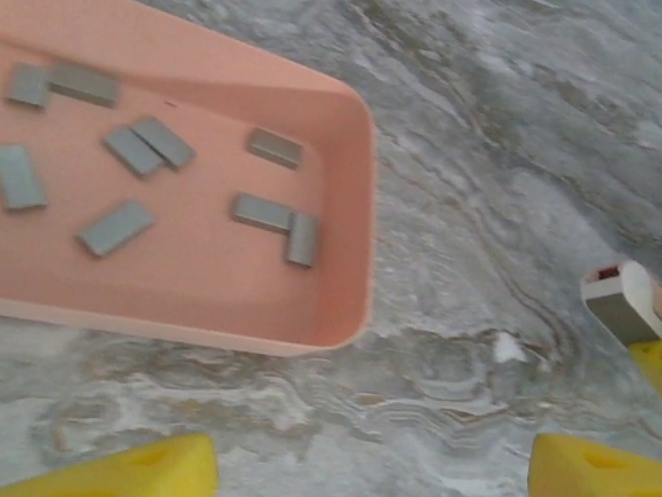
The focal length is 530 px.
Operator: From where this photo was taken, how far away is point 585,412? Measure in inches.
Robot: roughly 11 inches
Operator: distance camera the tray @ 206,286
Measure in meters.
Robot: roughly 0.23 meters
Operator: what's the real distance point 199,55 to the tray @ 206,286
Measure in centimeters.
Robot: roughly 10 centimeters
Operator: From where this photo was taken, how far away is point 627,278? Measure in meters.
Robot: roughly 0.26 meters
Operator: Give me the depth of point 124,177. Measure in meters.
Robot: roughly 0.23 meters
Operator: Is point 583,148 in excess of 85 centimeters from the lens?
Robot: no
